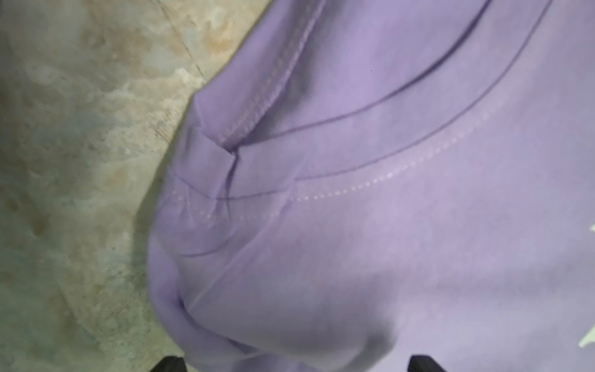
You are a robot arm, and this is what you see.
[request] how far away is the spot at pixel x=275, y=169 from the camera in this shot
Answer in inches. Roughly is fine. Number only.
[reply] 4
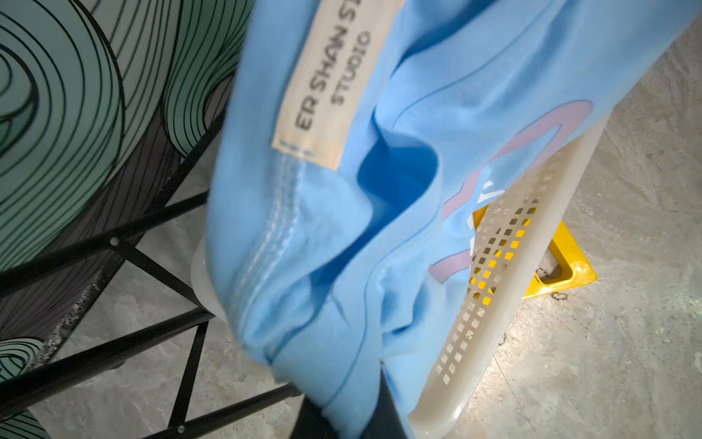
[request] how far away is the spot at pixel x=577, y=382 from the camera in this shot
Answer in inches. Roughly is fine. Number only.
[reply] 11
